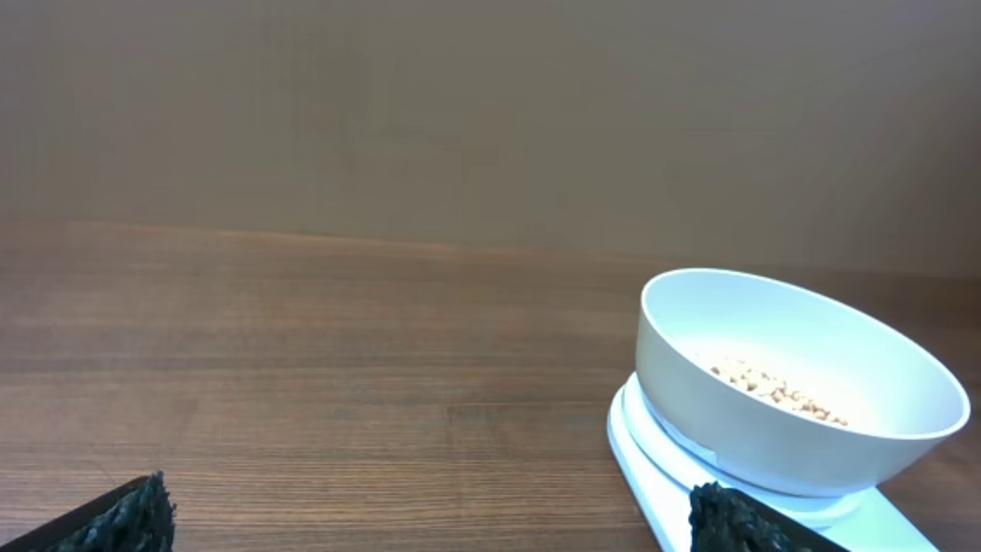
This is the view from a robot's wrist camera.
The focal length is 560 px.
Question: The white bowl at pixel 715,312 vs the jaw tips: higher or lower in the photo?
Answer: higher

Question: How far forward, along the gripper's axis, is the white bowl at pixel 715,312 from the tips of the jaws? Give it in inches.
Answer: 11 in

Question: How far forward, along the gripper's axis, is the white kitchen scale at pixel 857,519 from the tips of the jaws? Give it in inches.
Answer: 6 in

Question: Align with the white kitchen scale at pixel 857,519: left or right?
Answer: right

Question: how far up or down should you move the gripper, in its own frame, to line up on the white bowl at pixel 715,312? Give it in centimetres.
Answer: down 10 cm

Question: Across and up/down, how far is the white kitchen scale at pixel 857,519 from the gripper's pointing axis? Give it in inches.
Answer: right 9 in and down 7 in

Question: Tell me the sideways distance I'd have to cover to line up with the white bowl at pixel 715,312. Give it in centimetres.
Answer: right 19 cm

